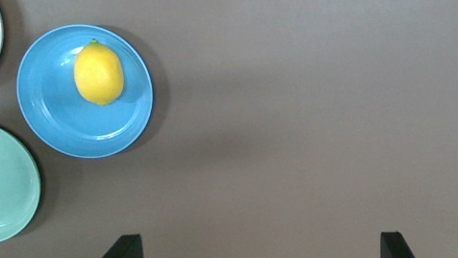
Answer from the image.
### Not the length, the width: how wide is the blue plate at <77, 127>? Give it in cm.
Around 19.6 cm, I'd say.

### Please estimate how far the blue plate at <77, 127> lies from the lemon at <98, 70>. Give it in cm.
Looks like 11.7 cm.

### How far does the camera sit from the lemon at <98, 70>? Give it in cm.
The depth is 54.6 cm.

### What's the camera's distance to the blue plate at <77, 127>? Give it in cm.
About 60.4 cm from the camera.

